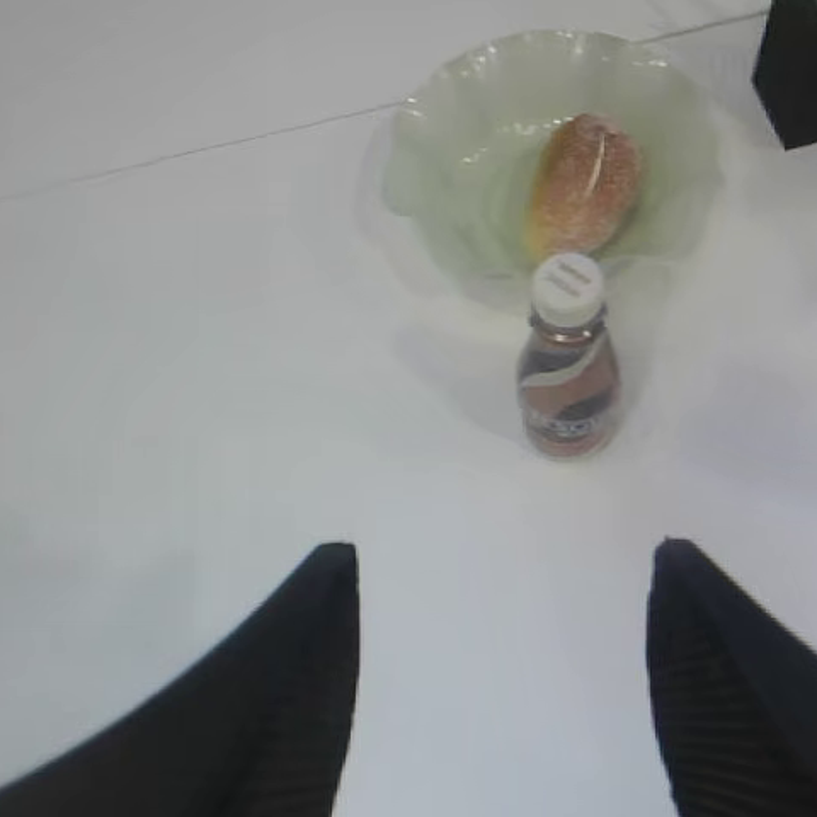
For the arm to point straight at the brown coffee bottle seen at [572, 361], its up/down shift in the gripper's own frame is 6.4 centimetres down.
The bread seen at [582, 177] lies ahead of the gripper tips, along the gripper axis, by 43.4 centimetres.
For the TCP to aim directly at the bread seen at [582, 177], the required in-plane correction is 5.5 centimetres to the right and 0.4 centimetres up.
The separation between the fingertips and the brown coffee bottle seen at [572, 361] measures 29.0 centimetres.
